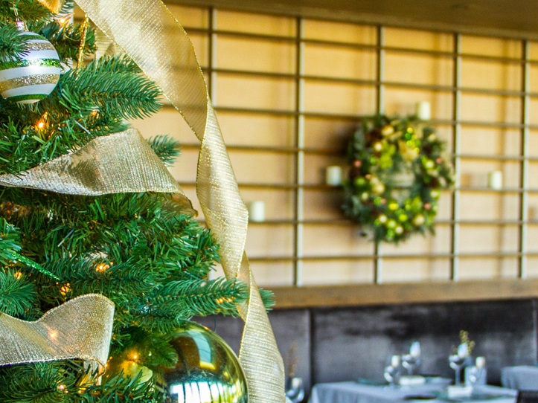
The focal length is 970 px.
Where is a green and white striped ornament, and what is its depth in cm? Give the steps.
Pixel: (28, 71)
Edges: (2, 96), (53, 47)
Apparent size = √((53 − 2)² + (96 − 47)²) = 71 px
Actual size ≈ 7.6 cm
Depth = focal length × actual size / apparent size = 970 × 7.6 / 71 = 103.8 cm
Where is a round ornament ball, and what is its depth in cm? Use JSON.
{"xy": [194, 388], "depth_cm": 108.4}
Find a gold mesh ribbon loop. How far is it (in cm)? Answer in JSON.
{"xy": [4, 343], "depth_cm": 91.0}
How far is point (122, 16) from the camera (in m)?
1.038
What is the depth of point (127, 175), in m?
1.005
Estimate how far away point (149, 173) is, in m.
1.016
